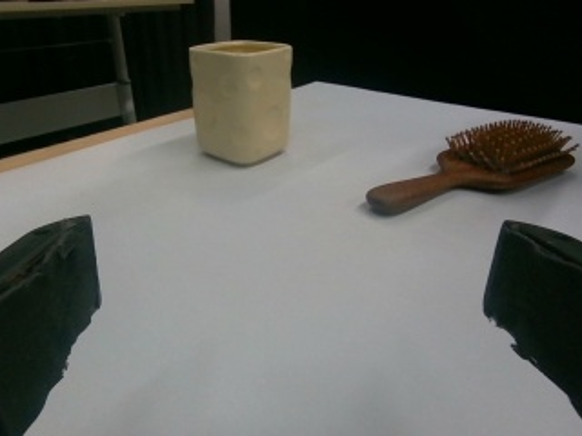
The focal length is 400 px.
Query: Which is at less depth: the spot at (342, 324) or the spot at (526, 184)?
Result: the spot at (342, 324)
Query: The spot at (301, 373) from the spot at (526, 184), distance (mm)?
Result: 311 millimetres
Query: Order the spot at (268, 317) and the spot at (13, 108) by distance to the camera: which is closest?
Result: the spot at (268, 317)
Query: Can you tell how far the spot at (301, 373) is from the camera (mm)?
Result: 192 millimetres
